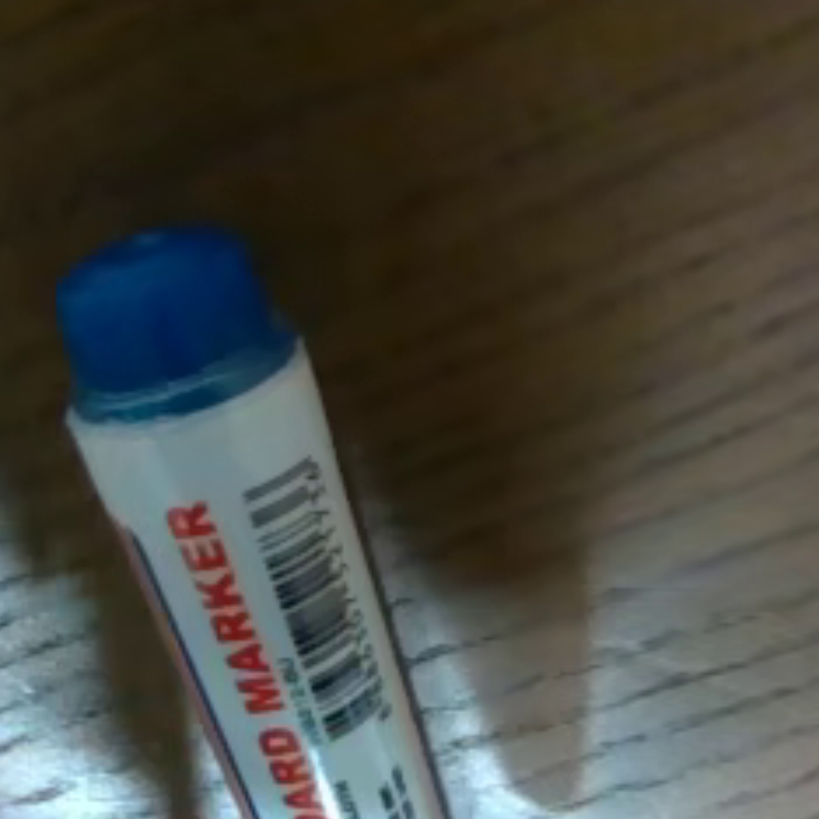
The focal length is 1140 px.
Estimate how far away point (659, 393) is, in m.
0.082
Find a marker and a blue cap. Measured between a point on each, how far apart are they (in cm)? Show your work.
Marker: pixel (194, 418), depth ≈ 6.5 cm
Blue cap: pixel (176, 337), depth ≈ 6.5 cm
Gap across the image ≈ 0.5 cm
Depth gap = 6.5 − 6.5 = 0.0 cm
Distance = √(gap across the image² + depth gap²) = √(0.5² + 0.0²) = 0.5 cm
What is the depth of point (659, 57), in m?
0.071
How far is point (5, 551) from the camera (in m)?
0.085
